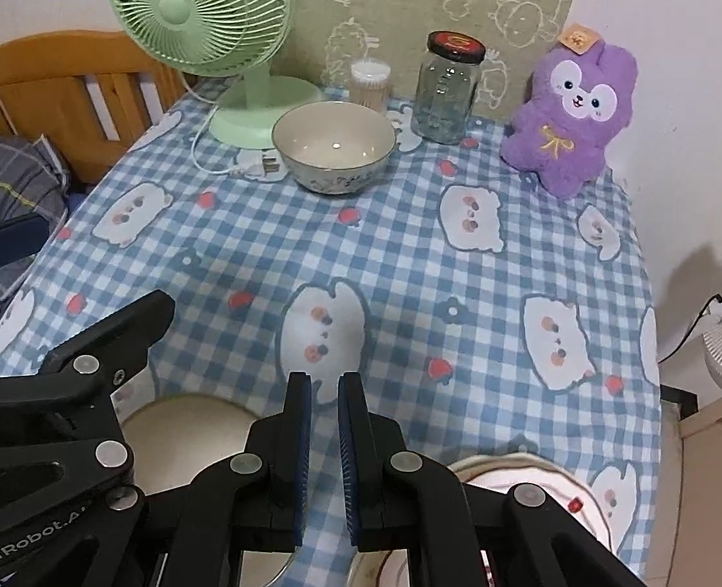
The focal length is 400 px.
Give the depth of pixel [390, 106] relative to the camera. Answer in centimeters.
54.2 centimeters
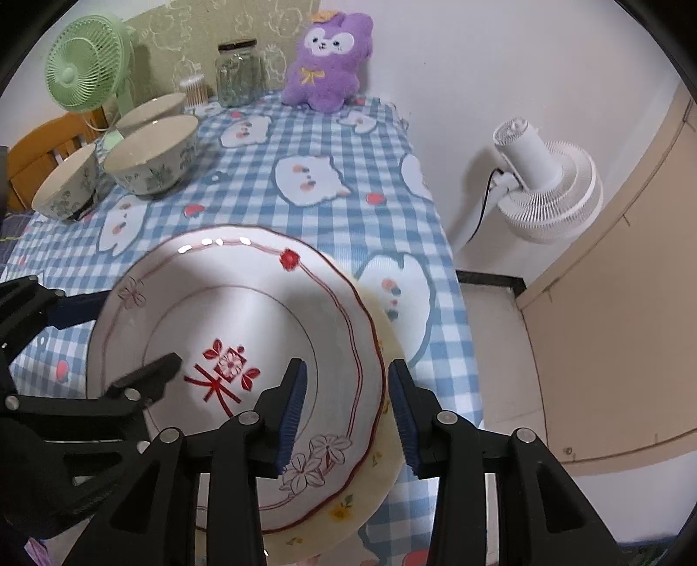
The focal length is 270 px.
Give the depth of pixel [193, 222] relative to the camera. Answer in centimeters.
22.9 centimeters
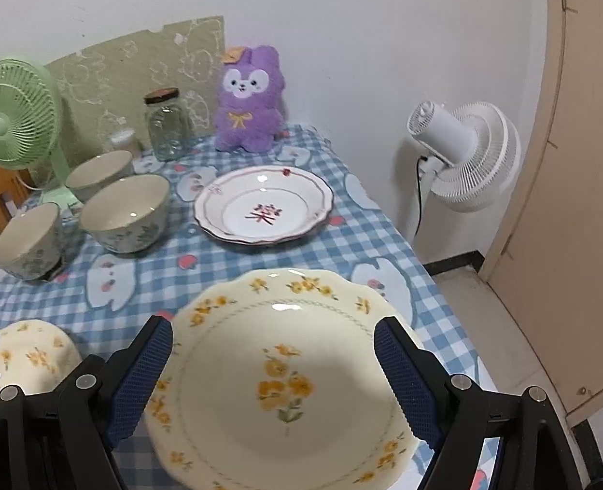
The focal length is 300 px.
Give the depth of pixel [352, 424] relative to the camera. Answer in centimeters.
19.1 centimeters
